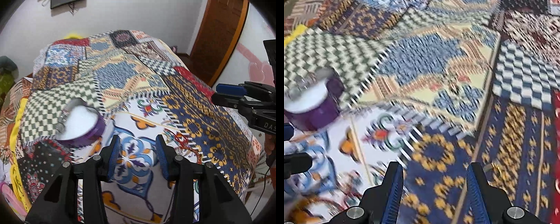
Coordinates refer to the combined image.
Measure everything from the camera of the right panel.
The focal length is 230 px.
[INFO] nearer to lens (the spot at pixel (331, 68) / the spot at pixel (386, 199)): The spot at pixel (386, 199)
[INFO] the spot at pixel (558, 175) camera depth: 200 millimetres
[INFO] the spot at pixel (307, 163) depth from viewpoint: 173 millimetres
